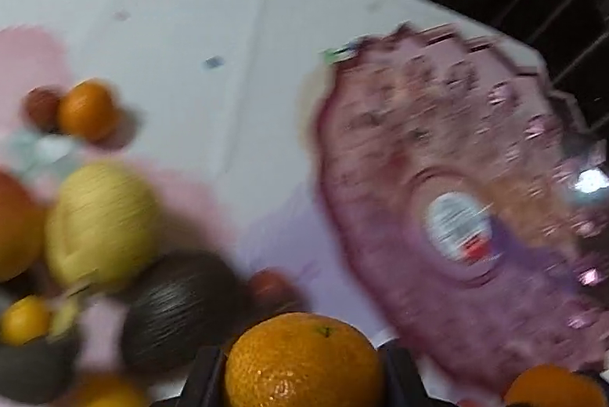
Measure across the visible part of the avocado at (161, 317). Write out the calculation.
Real size ~ 7.0 cm
Edge pixels: (119, 342), (236, 275)
Apparent size = sqrt((236 - 119)**2 + (342 - 275)**2) = 135 px
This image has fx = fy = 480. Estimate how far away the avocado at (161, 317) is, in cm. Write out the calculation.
Distance from the camera = focal length * real size / apparent size = 480 * 7.0 / 135 = 24.9 cm
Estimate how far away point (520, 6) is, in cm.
72.2
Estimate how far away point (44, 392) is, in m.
0.196
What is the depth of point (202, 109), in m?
0.332
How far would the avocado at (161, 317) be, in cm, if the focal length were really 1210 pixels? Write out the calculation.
Distance from the camera = focal length * real size / apparent size = 1210 * 7.0 / 135 = 62.7 cm
